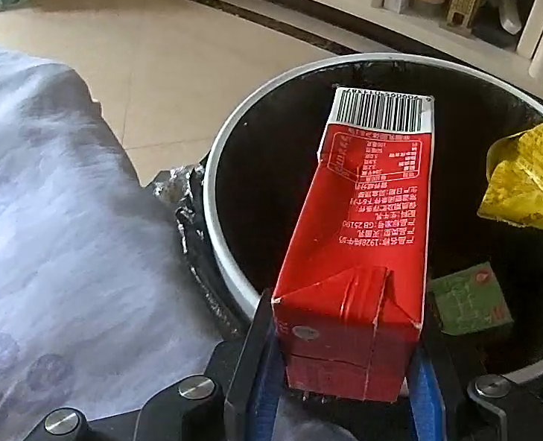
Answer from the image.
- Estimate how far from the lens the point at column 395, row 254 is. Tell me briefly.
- In camera coordinates, the point at column 395, row 254 has a depth of 102 millimetres.
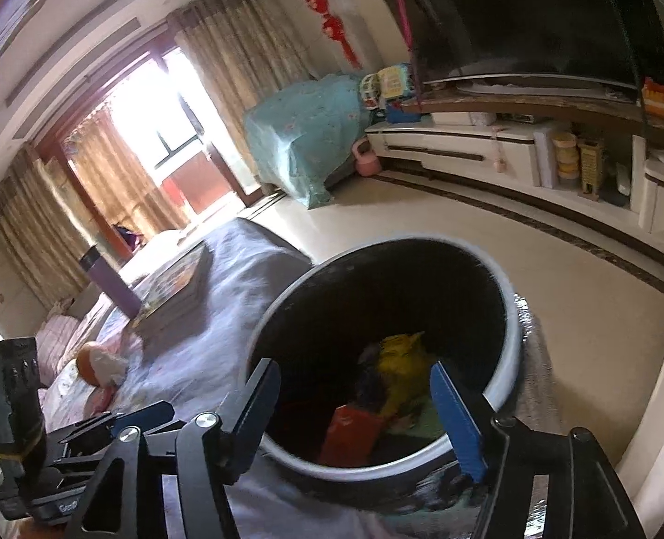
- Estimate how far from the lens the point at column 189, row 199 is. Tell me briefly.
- In camera coordinates, the point at column 189, row 199 has a depth of 3174 millimetres.
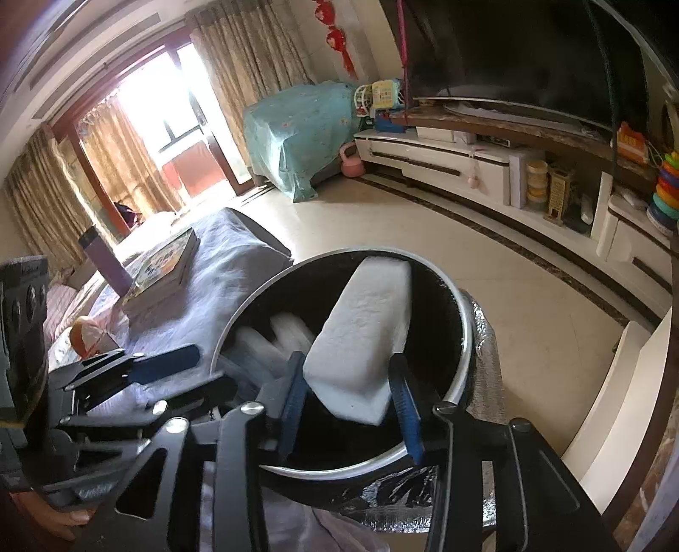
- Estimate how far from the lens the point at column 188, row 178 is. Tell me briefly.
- In camera coordinates, the point at column 188, row 178 has a depth of 2747 millimetres.
